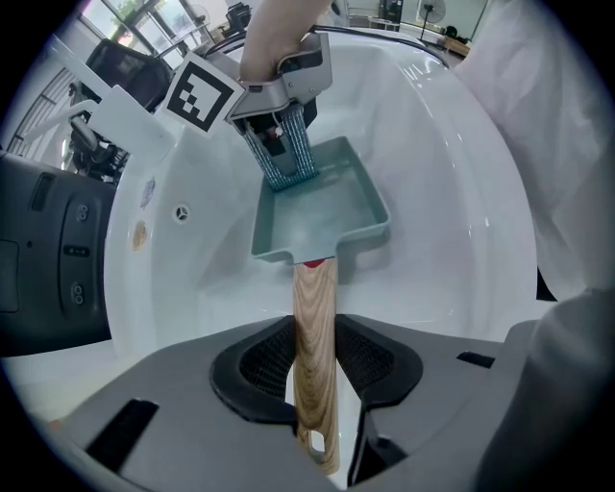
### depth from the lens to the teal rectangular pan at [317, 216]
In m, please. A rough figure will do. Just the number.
0.20

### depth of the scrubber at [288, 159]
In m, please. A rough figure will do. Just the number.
0.18

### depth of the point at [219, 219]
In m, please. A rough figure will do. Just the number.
0.21

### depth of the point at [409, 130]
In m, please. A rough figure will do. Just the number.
0.19

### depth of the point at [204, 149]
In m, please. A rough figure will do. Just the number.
0.17

